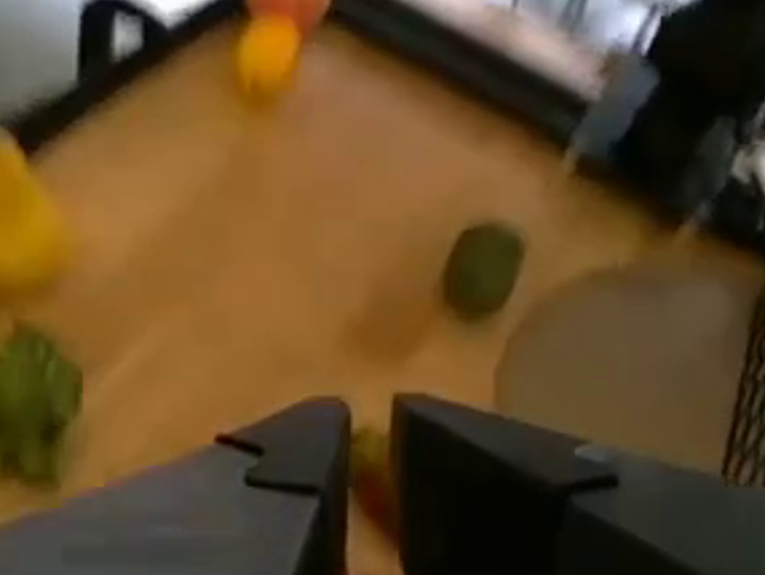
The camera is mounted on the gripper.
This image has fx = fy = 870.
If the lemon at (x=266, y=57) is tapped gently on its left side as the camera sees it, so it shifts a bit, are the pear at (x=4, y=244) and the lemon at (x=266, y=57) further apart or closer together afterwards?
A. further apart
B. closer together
A
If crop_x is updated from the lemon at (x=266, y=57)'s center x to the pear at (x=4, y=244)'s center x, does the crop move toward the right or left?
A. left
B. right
A
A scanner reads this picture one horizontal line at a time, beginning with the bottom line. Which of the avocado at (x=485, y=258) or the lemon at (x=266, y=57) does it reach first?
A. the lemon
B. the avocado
B
